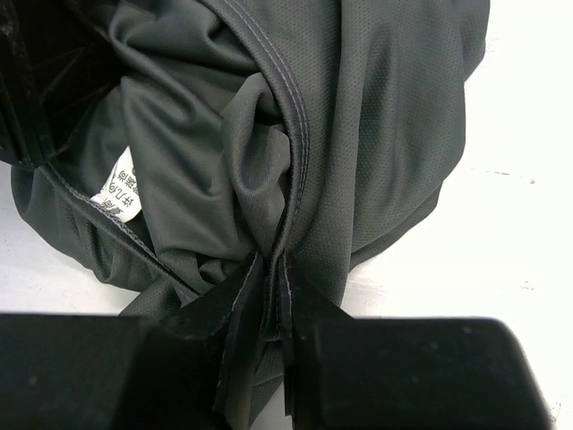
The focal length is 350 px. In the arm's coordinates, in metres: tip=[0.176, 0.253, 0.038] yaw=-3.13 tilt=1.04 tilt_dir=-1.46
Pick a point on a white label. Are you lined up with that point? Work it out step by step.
White label: pixel (118, 197)
Going straight down, the gripper lands at: (271, 259)
Error right in the picture ≈ -0.069 m
Error up in the picture ≈ 0.027 m
Picture right, in the arm's axes = (cos(yaw), sin(yaw)) = (cos(-3.13), sin(-3.13)) = (-1.000, -0.012)
Picture up, in the arm's axes = (-sin(yaw), cos(yaw)) = (0.012, -1.000)
Move = error right × picture right + error up × picture up = -0.069 × (-1.000, -0.012) + 0.027 × (0.012, -1.000) = (0.069, -0.026) m
Target = tip + move = (0.176, 0.253) + (0.069, -0.026) = (0.245, 0.227) m
Length of the move = √(0.069² + (-0.026)²) = 0.074 m
Lined up (within 0.02 m)? 0.074 ≥ 0.02, so no
